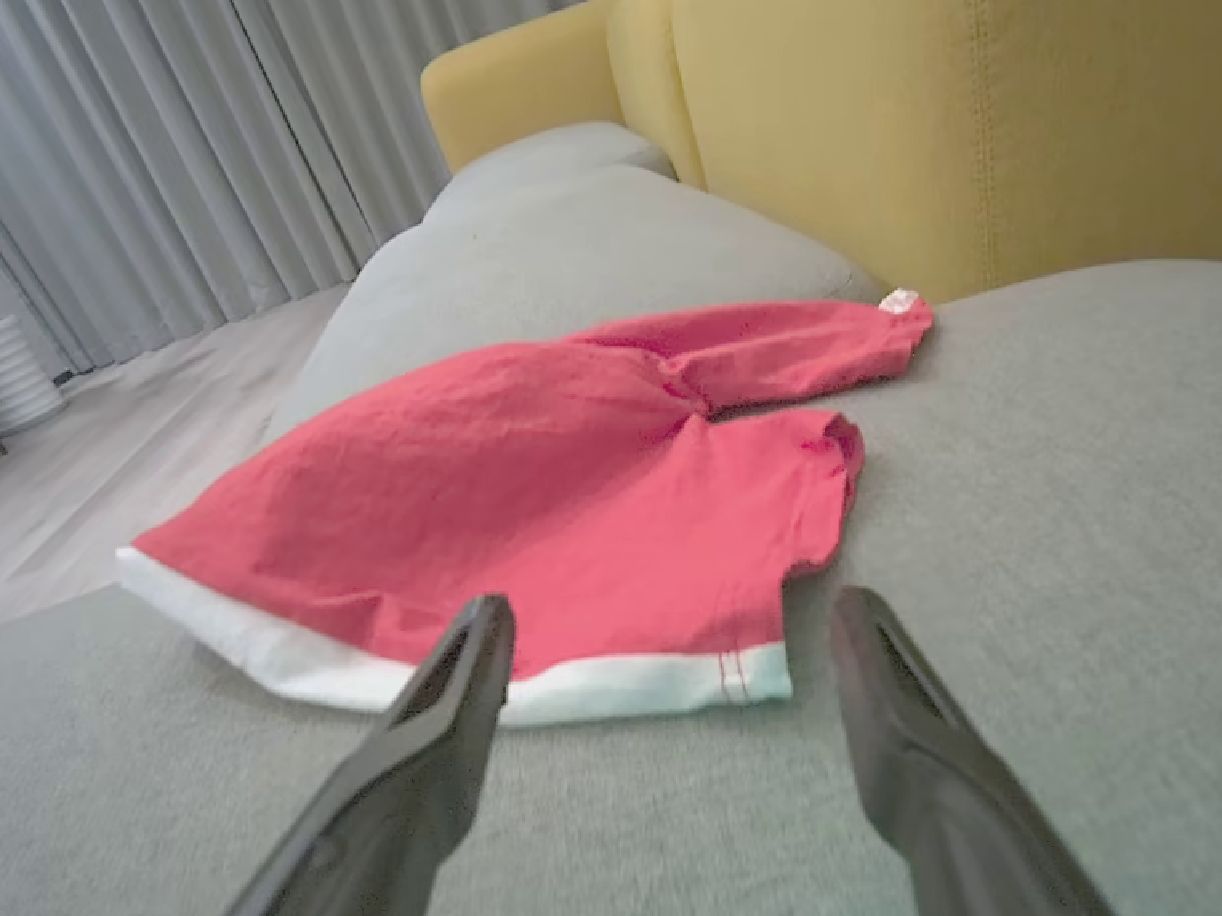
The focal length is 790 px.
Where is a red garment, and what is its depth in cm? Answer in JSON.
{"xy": [529, 476], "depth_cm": 29.8}
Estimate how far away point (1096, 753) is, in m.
0.172
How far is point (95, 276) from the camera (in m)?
3.288
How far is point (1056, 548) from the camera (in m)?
0.226
